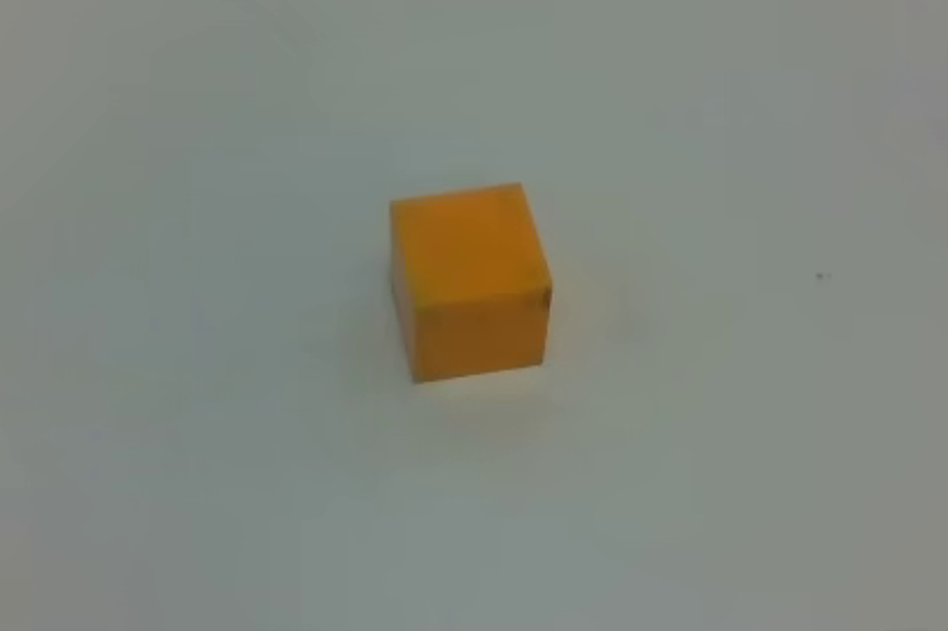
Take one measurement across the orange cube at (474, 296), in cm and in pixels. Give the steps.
Physical size ≈ 5.5 cm
Edges: (459, 192), (486, 371)
Apparent size = √((486 - 459)² + (371 - 192)²) = 181 px
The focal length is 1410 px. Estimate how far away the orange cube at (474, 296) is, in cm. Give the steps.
Distance = focal length × physical size / apparent size = 1410 × 5.5 / 181 = 42.8 cm
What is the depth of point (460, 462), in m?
0.412
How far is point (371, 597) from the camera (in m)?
0.386
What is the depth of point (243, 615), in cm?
38.2
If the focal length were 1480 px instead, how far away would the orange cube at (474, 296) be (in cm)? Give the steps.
Distance = focal length × physical size / apparent size = 1480 × 5.5 / 181 = 45.0 cm
